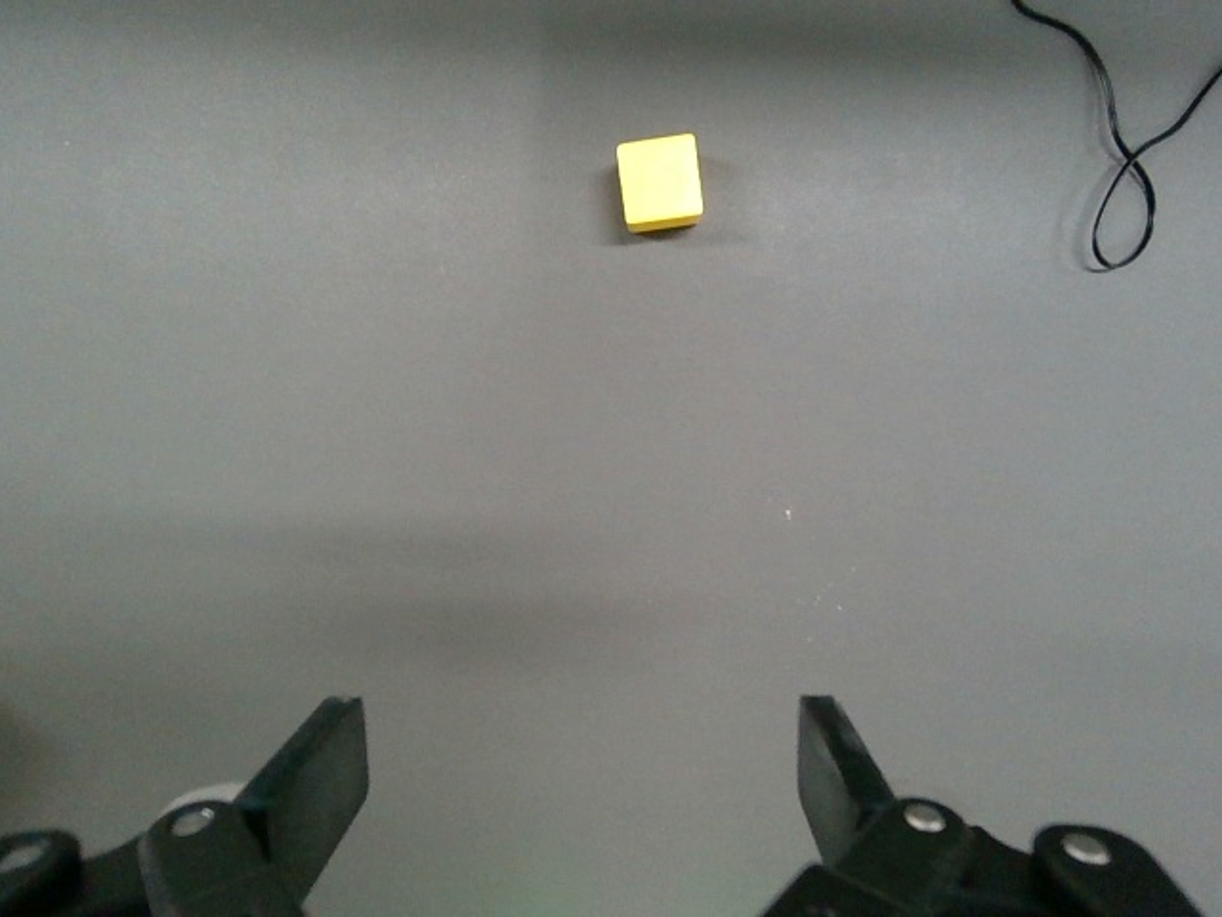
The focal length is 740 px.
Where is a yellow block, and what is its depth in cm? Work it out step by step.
Location: (659, 170)
Edges: (654, 138), (667, 229)
Apparent size = √((667 − 654)² + (229 − 138)²) = 92 px
True size ≈ 5.6 cm
Distance from the camera = focal length × true size ÷ apparent size = 740 × 5.6 ÷ 92 = 45.0 cm
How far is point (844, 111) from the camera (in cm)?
50.4
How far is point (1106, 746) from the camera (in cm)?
57.8
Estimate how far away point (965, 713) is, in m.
0.578
